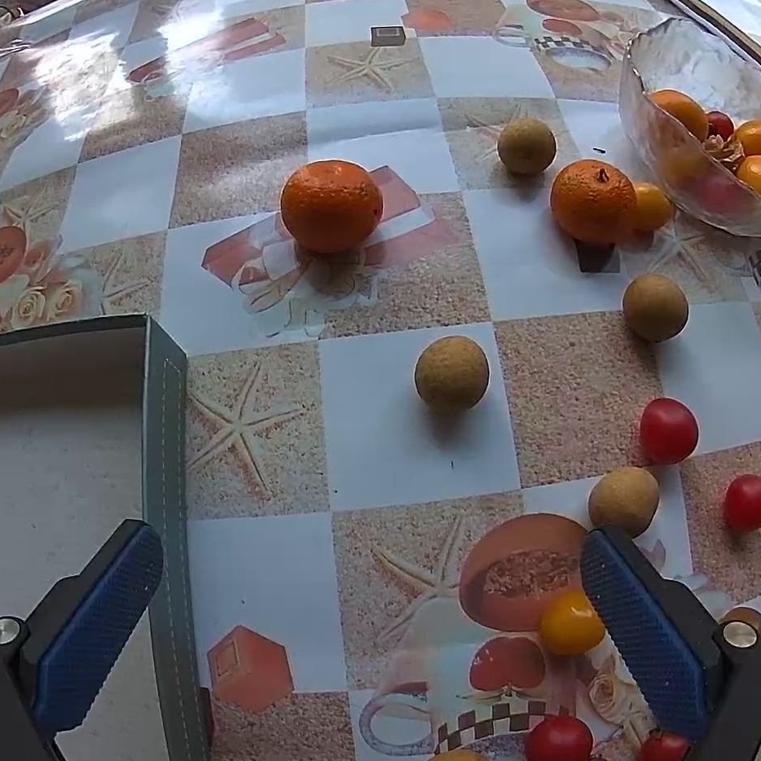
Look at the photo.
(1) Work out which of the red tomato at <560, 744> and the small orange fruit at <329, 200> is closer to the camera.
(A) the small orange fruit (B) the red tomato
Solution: B
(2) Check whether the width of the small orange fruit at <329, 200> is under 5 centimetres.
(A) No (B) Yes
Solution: B
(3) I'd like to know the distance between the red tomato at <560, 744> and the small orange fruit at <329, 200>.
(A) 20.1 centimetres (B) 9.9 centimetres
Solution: A
